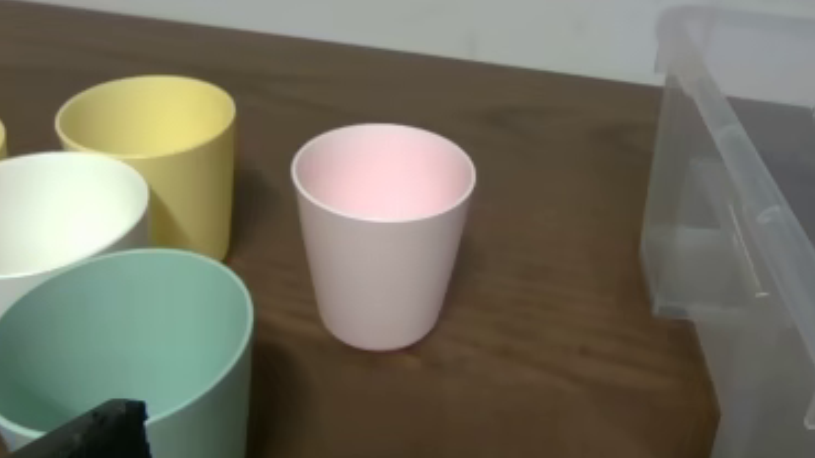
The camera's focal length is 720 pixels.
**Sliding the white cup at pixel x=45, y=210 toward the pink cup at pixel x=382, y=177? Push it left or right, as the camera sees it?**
right

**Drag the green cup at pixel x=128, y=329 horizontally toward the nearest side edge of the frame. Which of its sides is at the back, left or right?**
right

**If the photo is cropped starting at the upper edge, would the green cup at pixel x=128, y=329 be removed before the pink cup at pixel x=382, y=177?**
no

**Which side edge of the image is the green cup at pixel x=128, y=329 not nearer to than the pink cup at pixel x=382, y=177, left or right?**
right

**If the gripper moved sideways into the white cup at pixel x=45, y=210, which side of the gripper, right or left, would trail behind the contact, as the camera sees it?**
right

